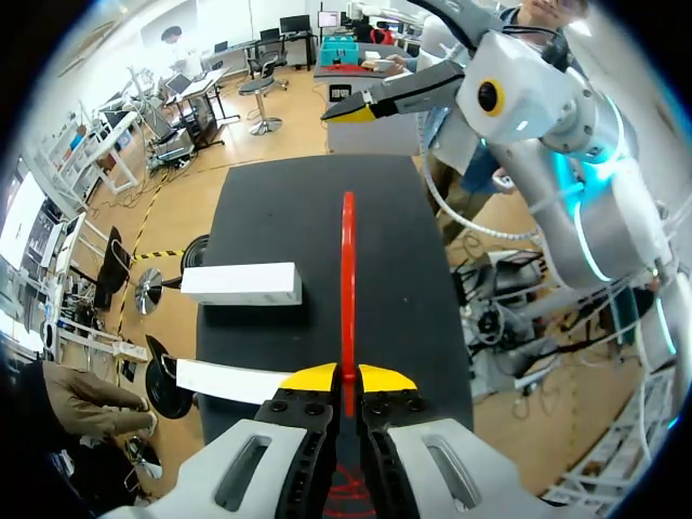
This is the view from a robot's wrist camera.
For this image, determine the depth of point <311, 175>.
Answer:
Close to 0.710 m.
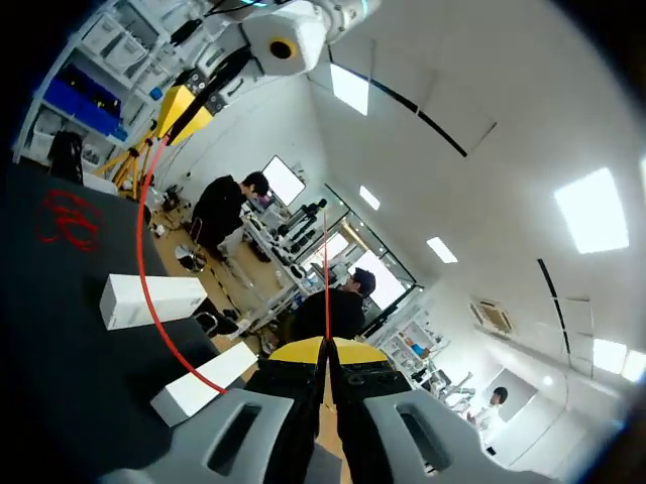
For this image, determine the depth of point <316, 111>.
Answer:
Close to 3.293 m.
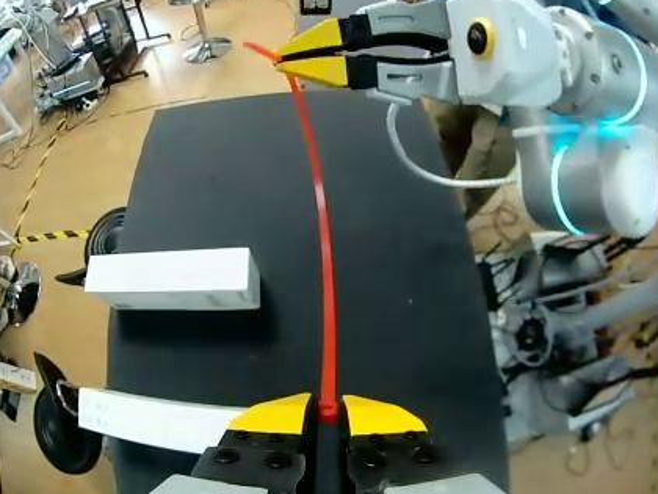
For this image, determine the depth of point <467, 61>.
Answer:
Close to 0.181 m.
